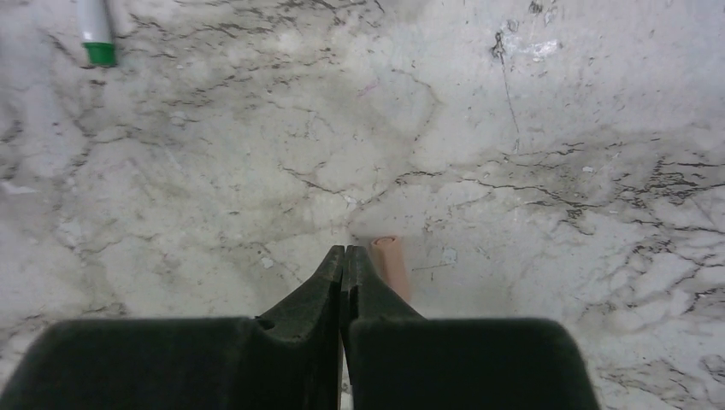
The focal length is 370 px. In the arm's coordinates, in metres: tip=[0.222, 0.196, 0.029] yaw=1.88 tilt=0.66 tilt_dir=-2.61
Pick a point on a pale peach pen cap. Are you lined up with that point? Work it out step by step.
Pale peach pen cap: at (391, 265)
Going straight down, the gripper lands at: (355, 241)
Gap right in the picture: about 0.016 m
Gap up in the picture: about -0.009 m
Picture right, in the arm's axes = (cos(yaw), sin(yaw)) = (cos(1.88), sin(1.88)) = (-0.304, 0.953)
Picture up, in the arm's axes = (-sin(yaw), cos(yaw)) = (-0.953, -0.304)
Move = gap right * picture right + gap up * picture up = 0.016 * (-0.304, 0.953) + (-0.009) * (-0.953, -0.304) = (0.004, 0.018) m
Goal = tip + move = (0.222, 0.196) + (0.004, 0.018) = (0.226, 0.214) m
Distance to move = sqrt(0.004^2 + 0.018^2) = 0.018 m
Lined up (within 0.02 m)? 0.018 < 0.02, so yes
